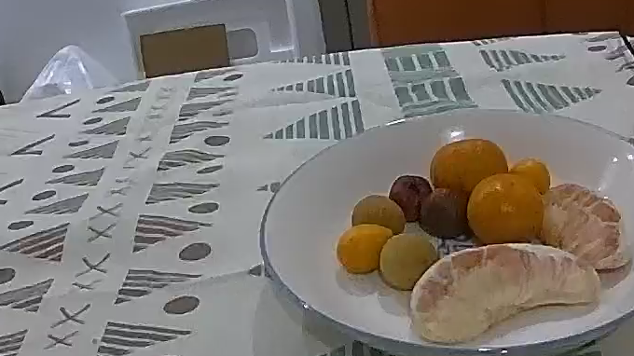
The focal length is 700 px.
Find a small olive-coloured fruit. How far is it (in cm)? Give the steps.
Position in the image: (406, 254)
Endpoints: (385, 281), (424, 236)
Size in pixels = sqrt((424 - 385)**2 + (281 - 236)**2) = 60 px
Actual size ~ 2.8 cm
Depth = focal length * actual size / size in pixels = 700 * 2.8 / 60 = 32.7 cm
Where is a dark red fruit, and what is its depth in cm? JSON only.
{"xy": [406, 191], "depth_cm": 36.3}
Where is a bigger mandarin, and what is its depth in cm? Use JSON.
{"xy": [504, 208], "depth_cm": 32.0}
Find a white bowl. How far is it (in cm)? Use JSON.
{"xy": [303, 225], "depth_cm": 35.1}
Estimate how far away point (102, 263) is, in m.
0.410
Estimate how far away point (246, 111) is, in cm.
55.8
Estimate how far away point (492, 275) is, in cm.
29.1
